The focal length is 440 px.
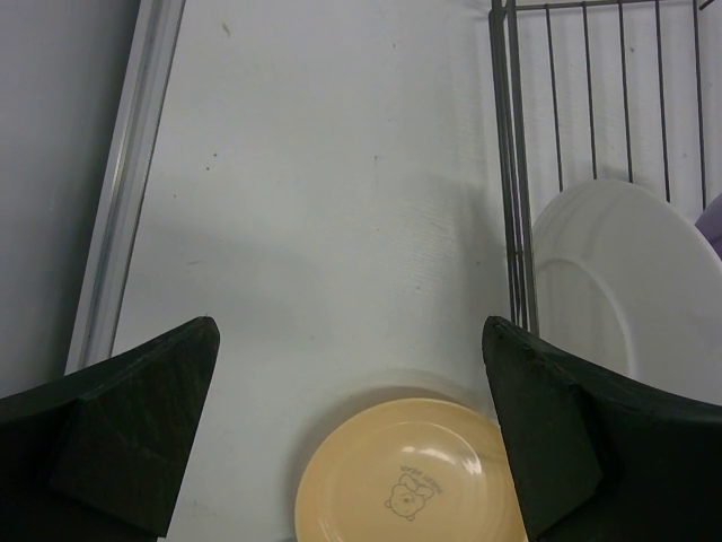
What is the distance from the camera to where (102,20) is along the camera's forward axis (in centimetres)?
37.9

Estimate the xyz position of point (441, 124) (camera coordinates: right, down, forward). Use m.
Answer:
(0.065, -0.127, 0.367)

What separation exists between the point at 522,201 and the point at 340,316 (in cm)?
18.4

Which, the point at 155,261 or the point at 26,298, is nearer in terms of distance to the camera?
the point at 155,261

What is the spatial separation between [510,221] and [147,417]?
334 mm

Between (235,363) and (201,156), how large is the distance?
0.17 metres

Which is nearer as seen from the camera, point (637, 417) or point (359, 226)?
point (637, 417)

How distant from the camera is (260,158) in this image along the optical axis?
36.3 cm

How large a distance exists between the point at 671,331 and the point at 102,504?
0.23 meters

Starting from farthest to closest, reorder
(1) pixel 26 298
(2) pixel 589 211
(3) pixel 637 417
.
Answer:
(1) pixel 26 298, (2) pixel 589 211, (3) pixel 637 417

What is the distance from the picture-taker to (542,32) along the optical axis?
0.36 meters

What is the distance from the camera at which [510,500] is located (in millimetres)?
387

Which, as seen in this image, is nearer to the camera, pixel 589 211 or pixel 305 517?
pixel 589 211

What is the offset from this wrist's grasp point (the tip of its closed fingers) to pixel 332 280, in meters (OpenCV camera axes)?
(-0.021, -0.014, 0.223)

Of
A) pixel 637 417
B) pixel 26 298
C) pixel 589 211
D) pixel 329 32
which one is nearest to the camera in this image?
pixel 637 417

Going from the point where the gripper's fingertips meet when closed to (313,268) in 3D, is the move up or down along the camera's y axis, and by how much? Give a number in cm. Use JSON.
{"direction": "up", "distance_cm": 2.4}

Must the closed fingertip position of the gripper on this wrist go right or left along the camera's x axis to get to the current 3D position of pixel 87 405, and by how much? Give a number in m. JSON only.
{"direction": "left", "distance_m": 0.045}

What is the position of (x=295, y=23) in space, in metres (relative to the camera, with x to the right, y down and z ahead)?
(-0.056, -0.207, 0.356)

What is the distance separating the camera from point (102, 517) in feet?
0.28

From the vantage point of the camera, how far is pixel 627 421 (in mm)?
68

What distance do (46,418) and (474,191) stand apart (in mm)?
348

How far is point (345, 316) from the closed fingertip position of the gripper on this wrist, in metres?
0.23

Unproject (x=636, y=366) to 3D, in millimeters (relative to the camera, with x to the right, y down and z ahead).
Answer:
(142, 46, 227)

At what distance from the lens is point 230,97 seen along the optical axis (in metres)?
0.36

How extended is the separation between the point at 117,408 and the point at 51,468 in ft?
0.06

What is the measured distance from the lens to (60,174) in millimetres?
396

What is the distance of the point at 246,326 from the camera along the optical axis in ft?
1.22
